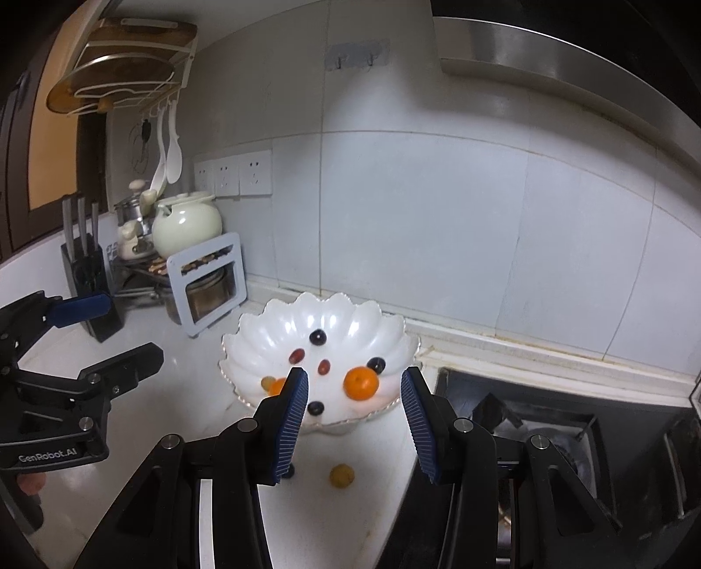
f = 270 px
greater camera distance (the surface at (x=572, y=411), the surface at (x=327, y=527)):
the surface at (x=572, y=411)
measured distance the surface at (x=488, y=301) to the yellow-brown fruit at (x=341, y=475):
34.4 cm
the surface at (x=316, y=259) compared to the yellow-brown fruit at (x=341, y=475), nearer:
the yellow-brown fruit at (x=341, y=475)
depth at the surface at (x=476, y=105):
28.6 cm
